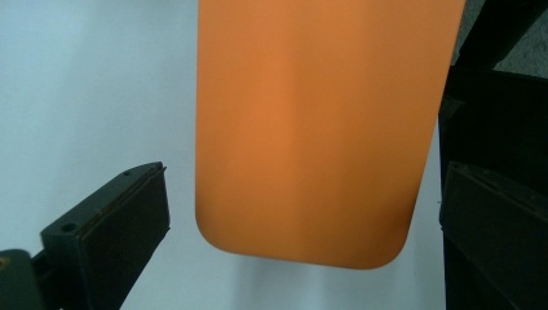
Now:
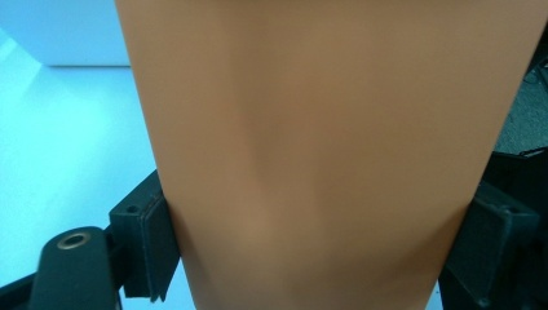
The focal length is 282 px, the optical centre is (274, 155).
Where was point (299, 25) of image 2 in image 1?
out of view
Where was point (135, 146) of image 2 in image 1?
[115, 47]
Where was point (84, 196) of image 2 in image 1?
[64, 100]
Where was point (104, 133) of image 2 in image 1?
[79, 32]
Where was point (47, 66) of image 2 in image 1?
out of view
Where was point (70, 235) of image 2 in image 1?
on the gripper
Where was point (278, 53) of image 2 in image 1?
out of view
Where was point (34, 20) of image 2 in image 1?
out of view
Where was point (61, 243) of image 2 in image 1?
on the gripper
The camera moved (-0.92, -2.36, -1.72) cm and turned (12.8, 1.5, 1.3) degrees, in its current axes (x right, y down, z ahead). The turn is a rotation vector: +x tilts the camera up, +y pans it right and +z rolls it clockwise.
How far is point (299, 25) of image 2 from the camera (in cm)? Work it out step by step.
Match in image 1: out of view, so can't triangulate
Depth by eye ≈ 4.4 cm
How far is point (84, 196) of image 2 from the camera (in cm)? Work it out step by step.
Match in image 1: (64, 100)
Lens distortion: small
Corrected for the turn = (64, 100) rotated by (-12.8, -1.5, -1.3) degrees = (55, 168)
Disparity in x = 55 - 84 = -29 px
Pixels from centre = 55 - 274 = -219 px
Depth = (focal length × move right - pixels from centre × move ahead) / disparity = (282 × (-0.92) - (-219) × (-1.72)) / (-29) = (-259.44 - 376.68) / (-29) = -636.12 / (-29) = 21.9 cm
